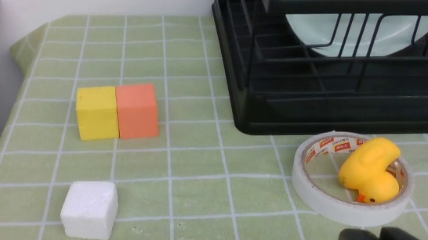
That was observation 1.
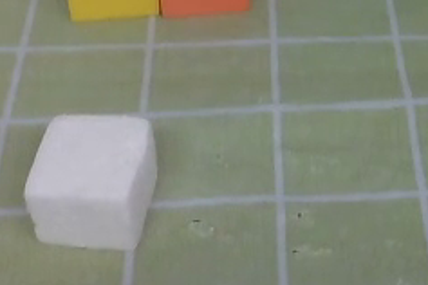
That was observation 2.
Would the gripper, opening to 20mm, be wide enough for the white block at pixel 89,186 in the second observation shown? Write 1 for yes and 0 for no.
0

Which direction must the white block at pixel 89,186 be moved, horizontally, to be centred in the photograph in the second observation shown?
right

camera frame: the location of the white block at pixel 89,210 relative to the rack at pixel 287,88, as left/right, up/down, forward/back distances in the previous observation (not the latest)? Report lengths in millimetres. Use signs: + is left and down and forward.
[174, 105, -125]

